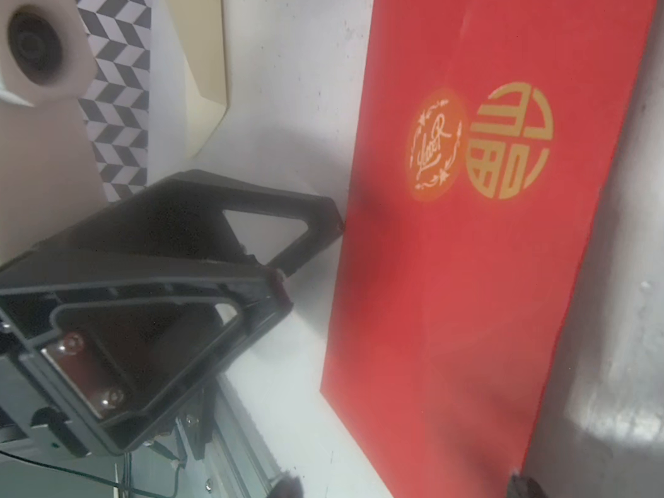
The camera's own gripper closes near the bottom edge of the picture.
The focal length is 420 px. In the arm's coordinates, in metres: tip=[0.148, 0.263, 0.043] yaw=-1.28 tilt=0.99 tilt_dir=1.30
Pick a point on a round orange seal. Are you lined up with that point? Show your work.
Round orange seal: pixel (436, 135)
Spot straight below the gripper: (474, 453)
Gap right in the image ≈ -0.015 m
Gap up in the image ≈ 0.083 m
Image right, in the arm's axes = (cos(yaw), sin(yaw)) = (cos(-1.28), sin(-1.28)) = (0.287, -0.958)
Image up, in the arm's axes = (-sin(yaw), cos(yaw)) = (0.958, 0.287)
Move = gap right × image right + gap up × image up = -0.015 × (0.287, -0.958) + 0.083 × (0.958, 0.287) = (0.075, 0.038) m
Target = tip + move = (0.148, 0.263) + (0.075, 0.038) = (0.223, 0.301) m
Distance to move = √(0.075² + 0.038²) = 0.084 m
Lined up (within 0.02 m)? 0.084 ≥ 0.02, so no
